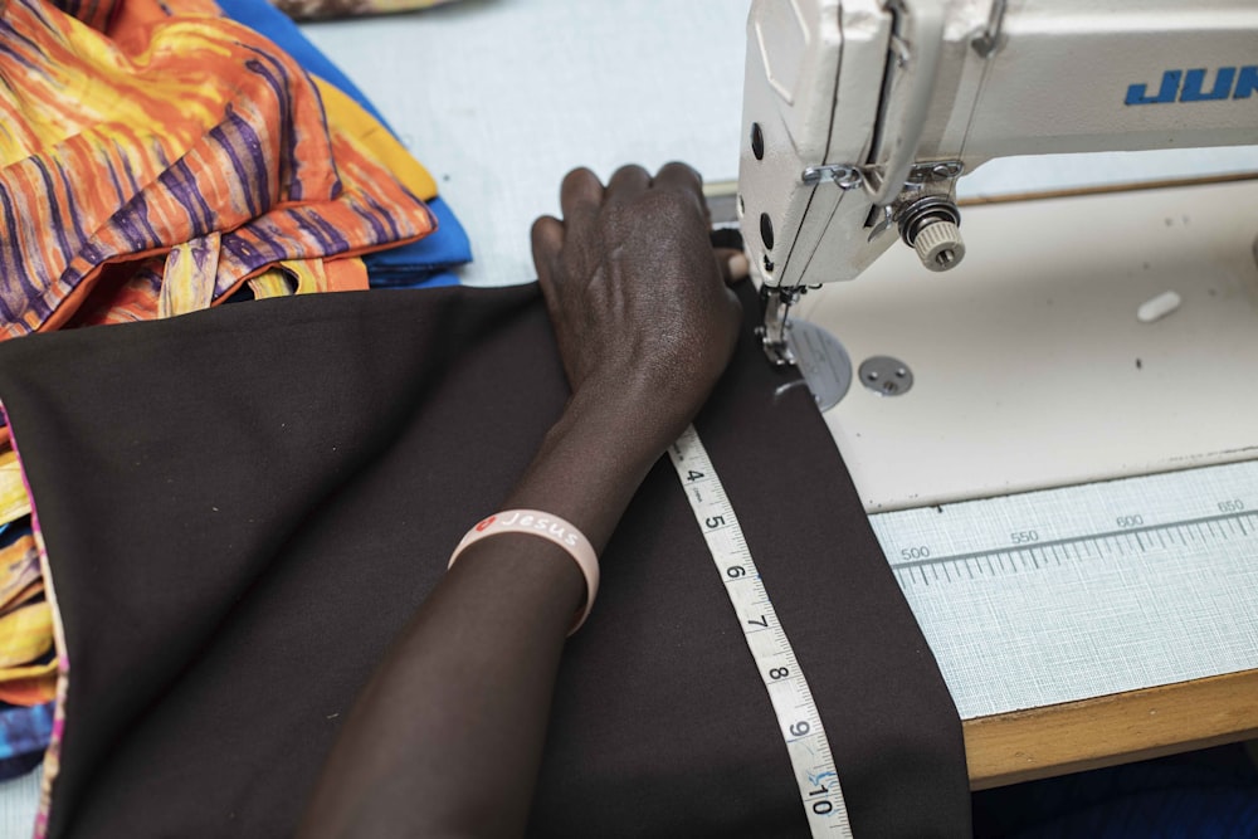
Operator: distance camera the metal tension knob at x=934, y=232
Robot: ~70.0 centimeters
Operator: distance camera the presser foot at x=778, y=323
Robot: ~79.5 centimeters
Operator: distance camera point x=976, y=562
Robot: ~76.3 centimeters
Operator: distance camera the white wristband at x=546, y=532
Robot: ~68.2 centimeters
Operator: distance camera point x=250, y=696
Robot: ~68.0 centimeters
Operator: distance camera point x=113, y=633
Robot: ~65.0 centimeters
